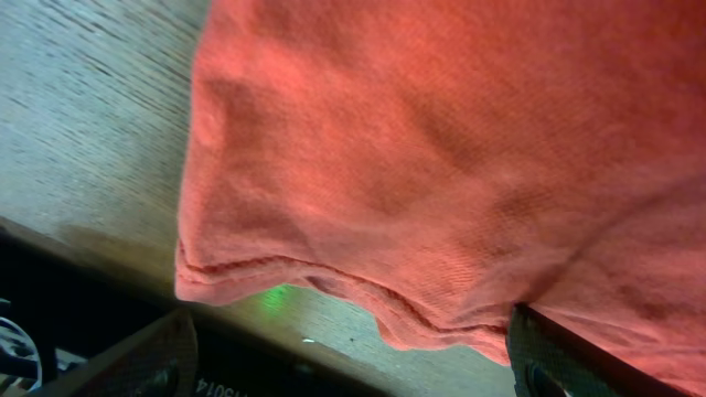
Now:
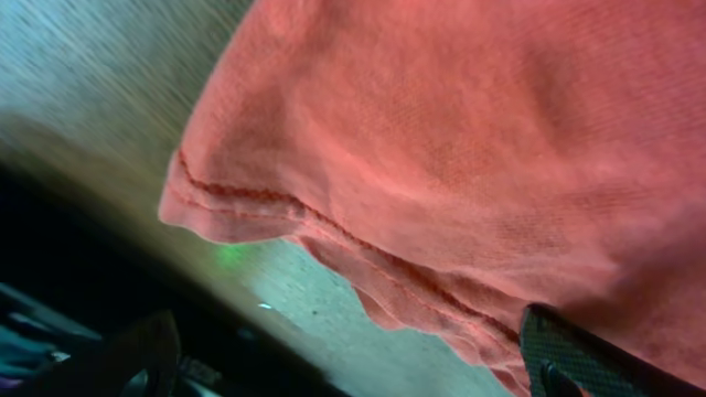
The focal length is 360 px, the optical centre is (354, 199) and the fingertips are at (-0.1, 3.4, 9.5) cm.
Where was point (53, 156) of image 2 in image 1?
[103, 249]
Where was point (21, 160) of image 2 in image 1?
[84, 257]
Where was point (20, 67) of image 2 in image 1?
[61, 191]
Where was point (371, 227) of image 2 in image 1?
[356, 262]
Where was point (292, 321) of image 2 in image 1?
[337, 350]
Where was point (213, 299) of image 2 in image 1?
[264, 341]
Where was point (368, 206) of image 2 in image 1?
[346, 244]
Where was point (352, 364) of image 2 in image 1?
[407, 381]
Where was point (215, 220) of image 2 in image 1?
[218, 289]
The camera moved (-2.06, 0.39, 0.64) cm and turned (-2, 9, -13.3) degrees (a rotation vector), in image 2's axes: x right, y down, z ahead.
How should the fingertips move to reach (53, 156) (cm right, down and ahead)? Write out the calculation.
Match in image 1: (103, 249)
Lens distortion: small
With the camera's turn undone = (103, 249) rotated by (2, -9, 13.3) degrees = (4, 168)
Shift in x = 4 - 53 = -49 px
Pixels from centre = 4 - 354 = -350 px
Depth = (focal length * move right - pixels from centre * move ahead) / shift = (360 * (-2.06) - (-350) * 0.64) / (-49) = (-741.6 - (-224)) / (-49) = -517.6 / (-49) = 10.6 cm
Right of the camera = (x - centre x) * depth / focal length = (53 - 354) * 10.6 / 360 = -8.9 cm
Down from the camera = (y - centre y) * depth / focal length = (156 - 199) * 10.6 / 360 = -1.3 cm
Offset = (right, down, depth) - fingertips = (-8.9, -1.3, 10.6) - (-0.1, 3.4, 9.5) = (-8.8, -4.7, 1.1) cm
Between the fingers? no
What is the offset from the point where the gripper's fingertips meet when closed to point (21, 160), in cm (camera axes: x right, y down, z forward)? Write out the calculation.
Match in image 1: (84, 257)
Lens distortion: small
With the camera's turn undone = (84, 257) rotated by (2, -9, 13.3) degrees = (-22, 172)
Shift in x = -22 - 21 = -43 px
Pixels from centre = -22 - 354 = -376 px
Depth = (focal length * move right - pixels from centre * move ahead) / shift = (360 * (-2.06) - (-376) * 0.64) / (-43) = (-741.6 - (-240.64)) / (-43) = -500.96 / (-43) = 11.7 cm
Right of the camera ≈ -11.0 cm
Down from the camera ≈ -1.3 cm
Offset = (right, down, depth) - fingertips = (-11.0, -1.3, 11.7) - (-0.1, 3.4, 9.5) = (-10.9, -4.7, 2.2) cm
Between the fingers? no
